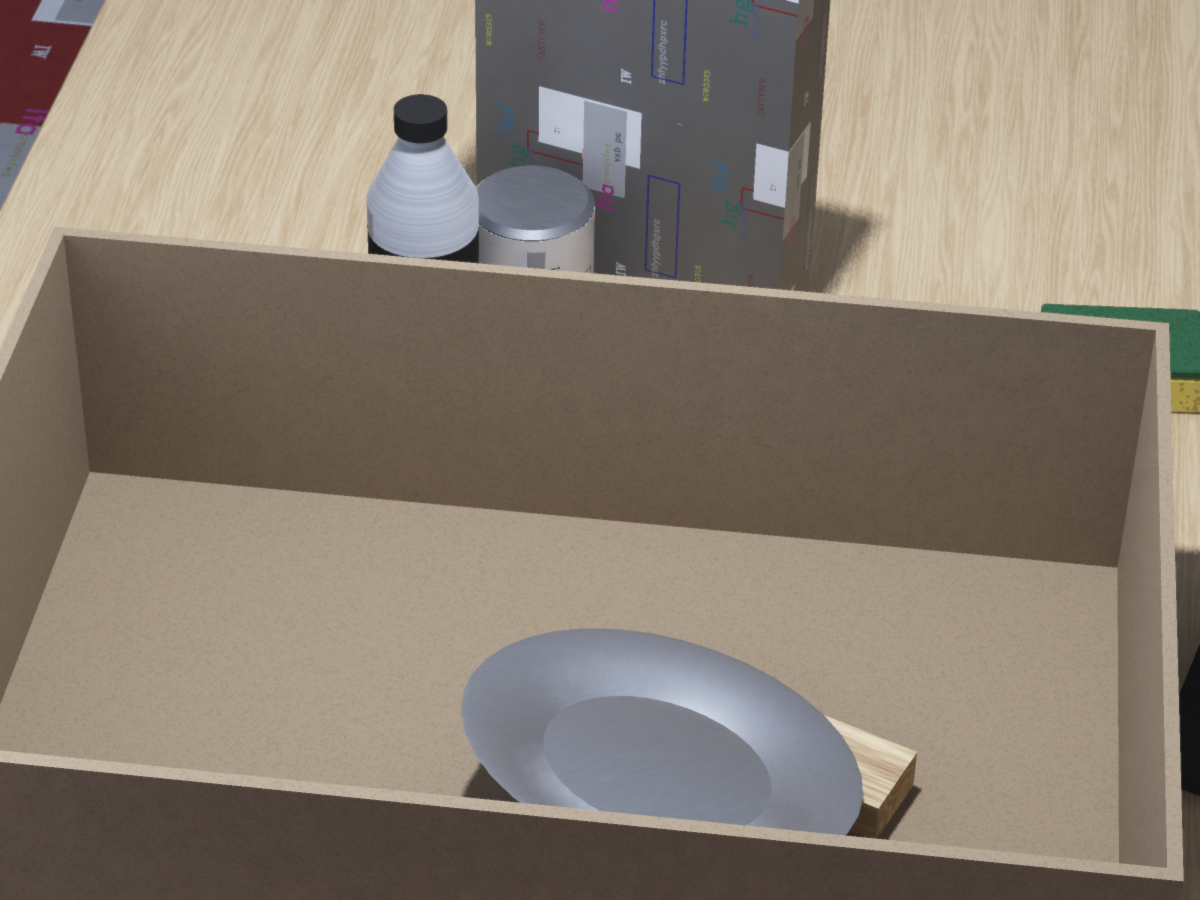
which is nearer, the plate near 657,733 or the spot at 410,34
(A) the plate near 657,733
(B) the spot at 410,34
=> (A)
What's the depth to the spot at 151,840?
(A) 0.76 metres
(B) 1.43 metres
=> (B)
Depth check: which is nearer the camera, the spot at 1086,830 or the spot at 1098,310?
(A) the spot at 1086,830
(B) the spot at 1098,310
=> (A)
